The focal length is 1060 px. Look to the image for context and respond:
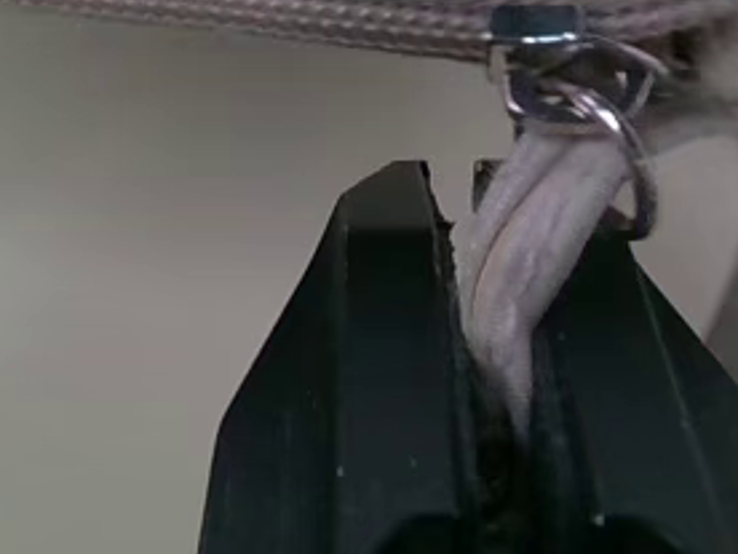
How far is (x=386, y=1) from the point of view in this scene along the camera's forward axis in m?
0.072

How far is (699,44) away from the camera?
0.077 meters

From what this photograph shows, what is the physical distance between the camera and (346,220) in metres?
0.077

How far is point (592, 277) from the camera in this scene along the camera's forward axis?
0.071 m

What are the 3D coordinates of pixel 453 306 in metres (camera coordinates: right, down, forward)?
(0.005, 0.002, 0.069)

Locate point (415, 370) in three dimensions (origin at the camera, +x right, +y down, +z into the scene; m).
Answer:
(0.003, 0.005, 0.063)

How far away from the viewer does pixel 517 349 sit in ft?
0.221

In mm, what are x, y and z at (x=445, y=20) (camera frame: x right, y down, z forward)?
(5, -18, 72)

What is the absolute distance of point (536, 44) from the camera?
7.0 cm

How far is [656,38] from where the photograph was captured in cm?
7.5

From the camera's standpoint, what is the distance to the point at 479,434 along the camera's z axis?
2.65 inches

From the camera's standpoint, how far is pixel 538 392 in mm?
65
